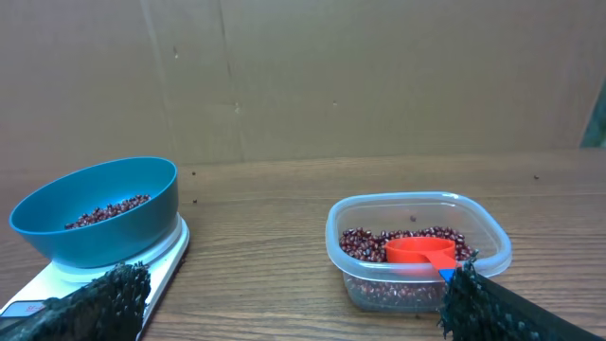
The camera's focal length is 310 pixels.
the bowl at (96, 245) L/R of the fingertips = left
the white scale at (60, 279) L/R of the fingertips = left
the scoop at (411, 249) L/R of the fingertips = right
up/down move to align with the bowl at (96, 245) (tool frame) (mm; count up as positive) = -119
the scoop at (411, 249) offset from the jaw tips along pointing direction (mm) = 166
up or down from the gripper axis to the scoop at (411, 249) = down
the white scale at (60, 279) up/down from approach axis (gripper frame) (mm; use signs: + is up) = -178
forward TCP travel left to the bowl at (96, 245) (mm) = 164
